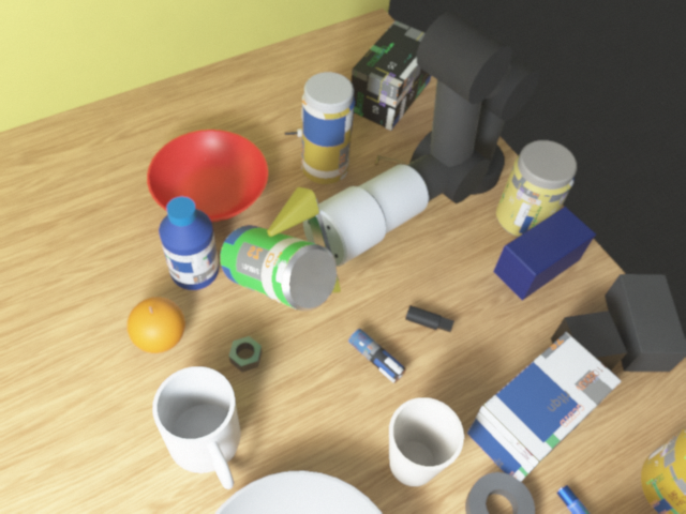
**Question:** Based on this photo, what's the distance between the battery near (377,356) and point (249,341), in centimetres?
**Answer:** Approx. 14.3 centimeters

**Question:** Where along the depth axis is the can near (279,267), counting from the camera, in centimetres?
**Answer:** Approx. 65.8 centimeters

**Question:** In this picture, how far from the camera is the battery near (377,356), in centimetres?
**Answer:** Approx. 76.9 centimeters

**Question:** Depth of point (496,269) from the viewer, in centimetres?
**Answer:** Approx. 85.2 centimeters

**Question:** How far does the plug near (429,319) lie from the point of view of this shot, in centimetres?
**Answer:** Approx. 80.3 centimeters

